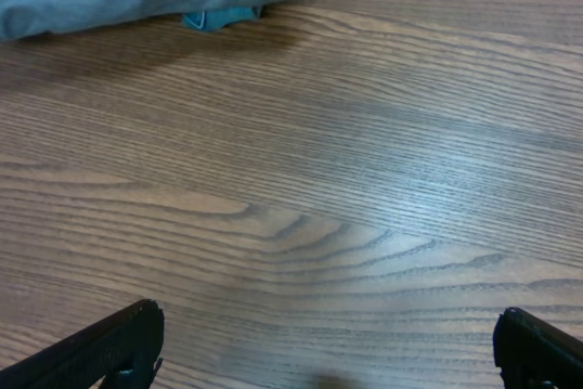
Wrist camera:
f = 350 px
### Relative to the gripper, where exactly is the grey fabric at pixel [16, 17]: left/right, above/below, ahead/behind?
It's 18.2 centimeters left, 7.6 centimeters up and 15.6 centimeters forward.

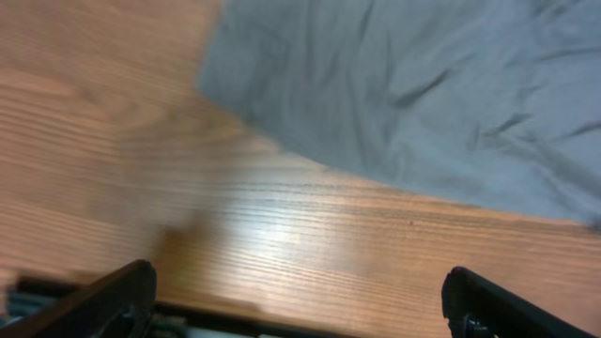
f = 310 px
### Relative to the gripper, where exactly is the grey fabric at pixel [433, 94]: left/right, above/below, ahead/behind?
It's 10.8 centimeters right, 1.8 centimeters up and 18.0 centimeters forward.

